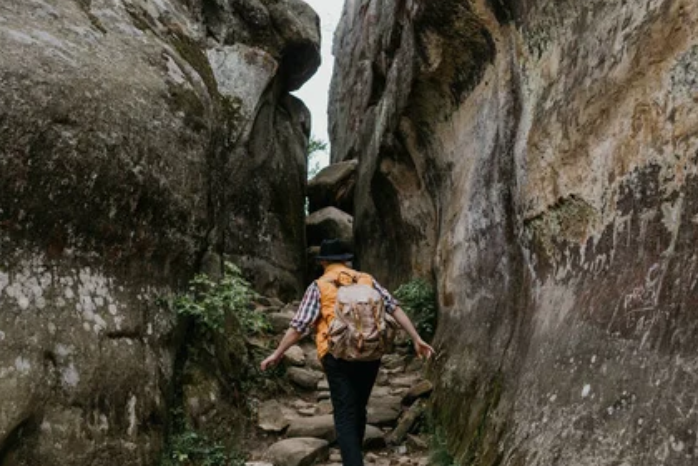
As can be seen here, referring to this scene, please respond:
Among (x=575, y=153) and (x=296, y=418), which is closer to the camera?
(x=575, y=153)

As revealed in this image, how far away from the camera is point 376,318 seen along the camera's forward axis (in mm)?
5515

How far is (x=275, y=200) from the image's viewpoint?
15.1m

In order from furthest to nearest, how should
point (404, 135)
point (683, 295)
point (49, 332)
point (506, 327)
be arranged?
point (404, 135), point (506, 327), point (49, 332), point (683, 295)

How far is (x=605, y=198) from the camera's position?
4.79m

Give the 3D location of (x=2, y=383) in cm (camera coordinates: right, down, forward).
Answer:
(-223, 97, 466)

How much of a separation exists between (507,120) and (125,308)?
13.2 ft

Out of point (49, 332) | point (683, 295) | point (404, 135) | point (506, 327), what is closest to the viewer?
point (683, 295)

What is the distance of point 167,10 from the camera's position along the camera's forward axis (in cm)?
838

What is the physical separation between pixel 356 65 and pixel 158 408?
16.2 meters

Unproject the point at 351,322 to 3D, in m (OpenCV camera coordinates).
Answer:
(0.02, 0.67, 5.45)

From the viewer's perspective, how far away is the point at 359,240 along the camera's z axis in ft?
52.5

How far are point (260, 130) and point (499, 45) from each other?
7995 millimetres

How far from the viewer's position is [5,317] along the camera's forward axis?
4.88 metres

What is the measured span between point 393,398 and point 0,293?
4574 mm

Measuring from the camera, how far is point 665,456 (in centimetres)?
326

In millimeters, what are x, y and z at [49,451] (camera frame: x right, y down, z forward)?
(-1980, 1441, 4779)

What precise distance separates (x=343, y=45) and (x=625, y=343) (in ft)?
69.1

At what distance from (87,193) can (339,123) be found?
666 inches

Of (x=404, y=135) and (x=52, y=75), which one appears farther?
(x=404, y=135)

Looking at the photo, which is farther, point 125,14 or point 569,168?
point 125,14

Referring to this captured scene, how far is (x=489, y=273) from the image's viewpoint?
7.51 m

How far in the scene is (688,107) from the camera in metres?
3.91
